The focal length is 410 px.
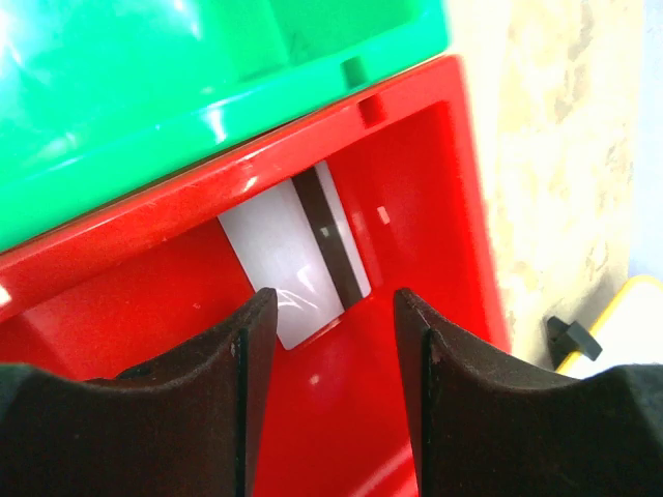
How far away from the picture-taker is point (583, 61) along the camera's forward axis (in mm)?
277

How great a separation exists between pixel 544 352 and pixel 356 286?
0.215m

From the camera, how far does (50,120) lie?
0.127 metres

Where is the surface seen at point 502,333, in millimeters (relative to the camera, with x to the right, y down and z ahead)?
(63, 31, 155)

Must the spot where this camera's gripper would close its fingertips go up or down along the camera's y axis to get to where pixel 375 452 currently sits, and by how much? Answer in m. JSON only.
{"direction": "down", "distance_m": 0.060}

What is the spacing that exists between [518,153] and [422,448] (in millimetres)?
216

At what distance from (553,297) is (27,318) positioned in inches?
13.16

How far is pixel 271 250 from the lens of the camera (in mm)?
175

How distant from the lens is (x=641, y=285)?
330 mm

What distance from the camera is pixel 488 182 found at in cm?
25.1

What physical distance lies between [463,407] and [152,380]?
52 mm

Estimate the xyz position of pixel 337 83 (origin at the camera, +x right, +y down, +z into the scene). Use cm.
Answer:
(0.0, -4.0, 9.5)

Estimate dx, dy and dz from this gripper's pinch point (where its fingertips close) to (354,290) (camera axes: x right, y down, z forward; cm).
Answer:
(0.9, 0.2, 5.5)

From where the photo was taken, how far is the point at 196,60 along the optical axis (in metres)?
0.145

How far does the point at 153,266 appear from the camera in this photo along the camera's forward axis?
0.499 ft

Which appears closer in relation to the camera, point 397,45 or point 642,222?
point 397,45

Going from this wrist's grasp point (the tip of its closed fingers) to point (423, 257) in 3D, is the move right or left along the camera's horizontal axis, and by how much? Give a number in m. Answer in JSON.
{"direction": "right", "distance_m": 0.034}

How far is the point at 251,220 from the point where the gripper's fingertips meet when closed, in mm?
49

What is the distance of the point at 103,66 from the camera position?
13.1 centimetres

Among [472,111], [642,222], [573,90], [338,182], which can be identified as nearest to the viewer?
[338,182]

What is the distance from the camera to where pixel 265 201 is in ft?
0.554

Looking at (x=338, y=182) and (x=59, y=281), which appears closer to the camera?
(x=59, y=281)

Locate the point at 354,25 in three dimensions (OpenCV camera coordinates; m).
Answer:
(0.005, -0.070, 0.123)

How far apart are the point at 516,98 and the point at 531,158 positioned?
0.043 meters

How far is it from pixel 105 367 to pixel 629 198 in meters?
0.411

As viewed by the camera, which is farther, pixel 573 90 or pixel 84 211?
pixel 573 90

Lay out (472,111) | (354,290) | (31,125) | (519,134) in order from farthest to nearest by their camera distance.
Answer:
1. (519,134)
2. (472,111)
3. (354,290)
4. (31,125)
